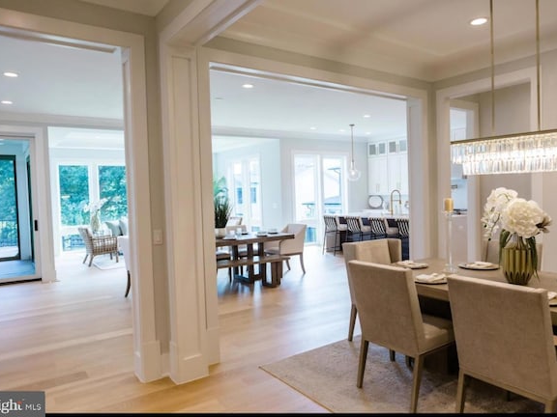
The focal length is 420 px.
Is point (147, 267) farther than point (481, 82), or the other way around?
point (481, 82)

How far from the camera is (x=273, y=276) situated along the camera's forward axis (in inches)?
241

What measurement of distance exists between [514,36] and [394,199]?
21.2 ft

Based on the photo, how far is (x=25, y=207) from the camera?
6.99 m

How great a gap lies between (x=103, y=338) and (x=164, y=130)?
2.26 m

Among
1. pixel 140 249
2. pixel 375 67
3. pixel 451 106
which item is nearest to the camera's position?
pixel 140 249

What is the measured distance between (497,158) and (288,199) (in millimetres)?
6856

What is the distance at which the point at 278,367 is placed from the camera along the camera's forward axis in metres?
3.20

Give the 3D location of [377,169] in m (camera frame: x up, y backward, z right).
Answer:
(1.00, -10.69, 2.52)

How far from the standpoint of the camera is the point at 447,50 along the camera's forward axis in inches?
169

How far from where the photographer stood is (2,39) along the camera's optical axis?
11.7 ft

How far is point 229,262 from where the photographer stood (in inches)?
237

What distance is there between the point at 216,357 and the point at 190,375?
1.04 ft

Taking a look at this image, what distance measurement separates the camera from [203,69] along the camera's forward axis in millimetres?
3178

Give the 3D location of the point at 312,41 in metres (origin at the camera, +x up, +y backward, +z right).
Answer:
(1.50, -3.79, 0.31)

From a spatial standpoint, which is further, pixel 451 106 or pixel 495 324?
pixel 451 106

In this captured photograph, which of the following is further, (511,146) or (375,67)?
(375,67)

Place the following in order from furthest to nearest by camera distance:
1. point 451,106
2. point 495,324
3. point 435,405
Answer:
point 451,106
point 435,405
point 495,324

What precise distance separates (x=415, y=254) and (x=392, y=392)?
2.45 meters

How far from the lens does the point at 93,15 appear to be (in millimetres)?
2852

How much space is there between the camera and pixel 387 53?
4232 mm

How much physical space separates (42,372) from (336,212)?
8.06 metres

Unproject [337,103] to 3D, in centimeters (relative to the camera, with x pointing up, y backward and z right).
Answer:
(160, -642, 89)
